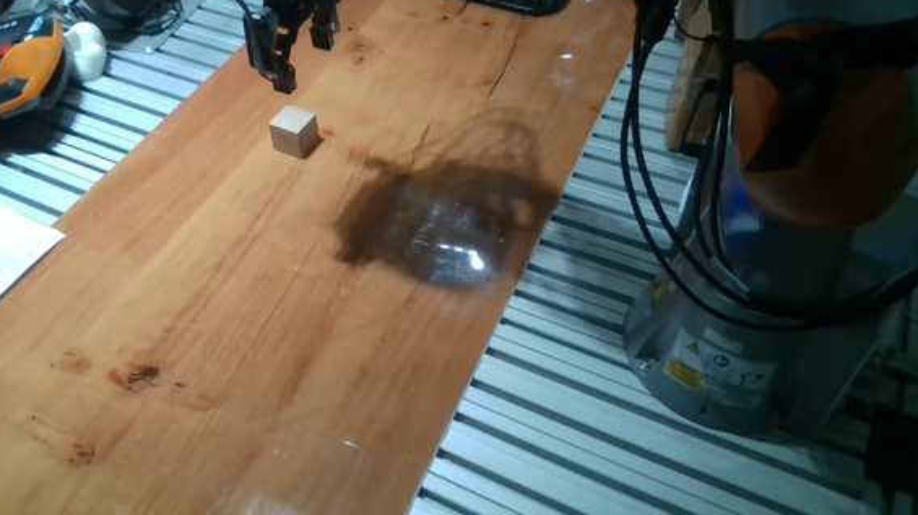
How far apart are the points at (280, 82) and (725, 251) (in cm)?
47.3
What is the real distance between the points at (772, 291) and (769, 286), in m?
0.005
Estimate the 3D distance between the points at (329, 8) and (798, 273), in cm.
54.1
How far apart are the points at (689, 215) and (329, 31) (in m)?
0.437
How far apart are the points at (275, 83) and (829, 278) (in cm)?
56.6
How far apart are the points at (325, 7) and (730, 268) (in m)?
0.489
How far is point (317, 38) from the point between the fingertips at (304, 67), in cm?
4.5
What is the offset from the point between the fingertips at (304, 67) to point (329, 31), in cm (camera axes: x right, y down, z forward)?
2.7, -4.2, 0.4
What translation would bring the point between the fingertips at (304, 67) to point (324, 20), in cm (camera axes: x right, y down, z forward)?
2.3, -5.2, -0.4
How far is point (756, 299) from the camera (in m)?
0.657
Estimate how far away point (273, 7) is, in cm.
75.2
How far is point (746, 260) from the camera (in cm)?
66.3
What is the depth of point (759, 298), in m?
0.656
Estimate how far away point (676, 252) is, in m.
0.719
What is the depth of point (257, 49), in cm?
75.4
